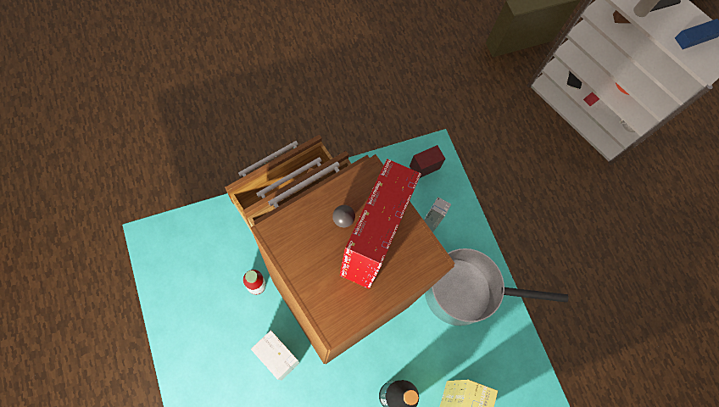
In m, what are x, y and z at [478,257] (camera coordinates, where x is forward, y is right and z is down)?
(1.494, 0.336, 0.152)

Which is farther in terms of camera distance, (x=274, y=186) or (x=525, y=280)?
(x=525, y=280)

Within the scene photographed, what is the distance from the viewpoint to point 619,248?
237.0 cm

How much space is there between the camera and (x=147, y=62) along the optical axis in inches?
98.52

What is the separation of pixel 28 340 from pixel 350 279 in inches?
67.74

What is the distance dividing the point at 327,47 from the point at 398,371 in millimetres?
1710

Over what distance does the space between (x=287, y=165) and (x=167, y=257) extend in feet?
1.585

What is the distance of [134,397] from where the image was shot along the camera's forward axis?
6.625ft

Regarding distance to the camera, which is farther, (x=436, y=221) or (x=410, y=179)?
(x=436, y=221)

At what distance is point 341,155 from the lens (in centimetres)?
118.6

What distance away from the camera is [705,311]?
2303 millimetres

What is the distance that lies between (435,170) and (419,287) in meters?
0.724

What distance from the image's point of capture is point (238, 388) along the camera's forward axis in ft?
4.612

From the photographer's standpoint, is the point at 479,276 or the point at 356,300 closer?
the point at 356,300

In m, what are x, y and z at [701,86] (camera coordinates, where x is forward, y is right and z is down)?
(2.033, 1.314, -0.448)

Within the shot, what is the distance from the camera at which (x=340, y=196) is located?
3.380 feet

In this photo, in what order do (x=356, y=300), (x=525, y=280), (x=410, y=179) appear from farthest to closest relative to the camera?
(x=525, y=280), (x=356, y=300), (x=410, y=179)

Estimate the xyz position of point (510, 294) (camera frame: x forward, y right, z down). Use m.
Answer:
(1.430, 0.409, 0.246)

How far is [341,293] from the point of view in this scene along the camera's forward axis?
967mm

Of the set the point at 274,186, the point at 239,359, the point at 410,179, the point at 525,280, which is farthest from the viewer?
the point at 525,280

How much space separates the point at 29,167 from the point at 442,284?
1.871 meters

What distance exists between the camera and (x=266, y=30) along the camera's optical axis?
2611mm

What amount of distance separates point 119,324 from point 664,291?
2.304 metres
